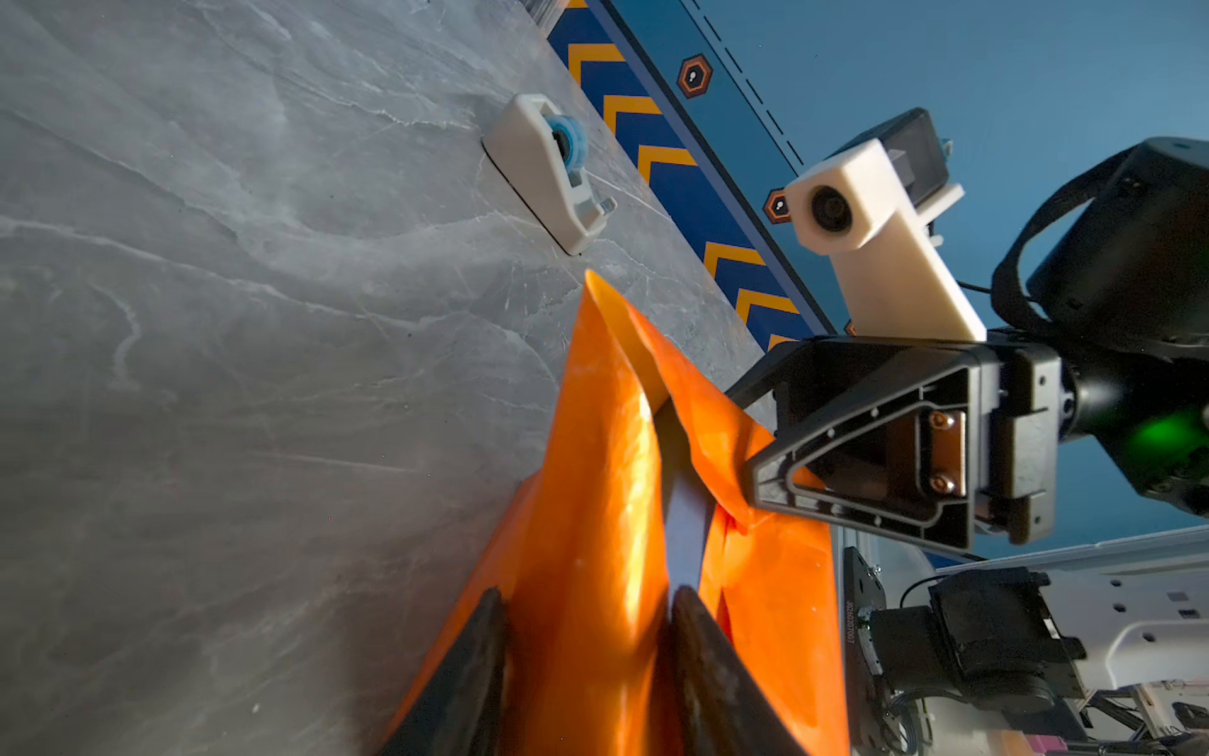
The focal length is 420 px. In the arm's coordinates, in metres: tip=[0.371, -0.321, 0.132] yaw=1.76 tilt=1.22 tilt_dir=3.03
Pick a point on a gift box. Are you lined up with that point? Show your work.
Gift box: at (684, 523)
Where the gripper would land if it went straight down: (585, 615)
Gap right in the image ~ 0.027 m
Gap up in the image ~ 0.022 m
Image right, in the arm's axes = (cos(yaw), sin(yaw)) = (cos(1.76), sin(1.76)) = (-0.188, 0.982)
Image up, in the arm's axes = (-sin(yaw), cos(yaw)) = (-0.982, -0.188)
Move = gap right * image right + gap up * image up = 0.027 * (-0.188, 0.982) + 0.022 * (-0.982, -0.188) = (-0.027, 0.022) m
New position = tip + move = (0.371, -0.321) + (-0.027, 0.022) = (0.344, -0.299) m
Length of the move = sqrt((-0.027)**2 + 0.022**2) = 0.035 m
Lined up (within 0.02 m)? 0.035 >= 0.02, so no
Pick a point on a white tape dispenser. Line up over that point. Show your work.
White tape dispenser: at (550, 171)
Where the gripper would land if it went straight down: (585, 615)
Gap right in the image ~ 0.026 m (measured parallel to the ground, though from here the point appears left of the landing spot)
Gap up in the image ~ 0.308 m
Image right, in the arm's axes = (cos(yaw), sin(yaw)) = (cos(1.76), sin(1.76)) = (-0.188, 0.982)
Image up, in the arm's axes = (-sin(yaw), cos(yaw)) = (-0.982, -0.188)
Move = gap right * image right + gap up * image up = 0.026 * (-0.188, 0.982) + 0.308 * (-0.982, -0.188) = (-0.307, -0.032) m
New position = tip + move = (0.371, -0.321) + (-0.307, -0.032) = (0.064, -0.353) m
Length of the move = sqrt((-0.307)**2 + (-0.032)**2) = 0.309 m
Lined up before moving (within 0.02 m)? 0.309 >= 0.02, so no
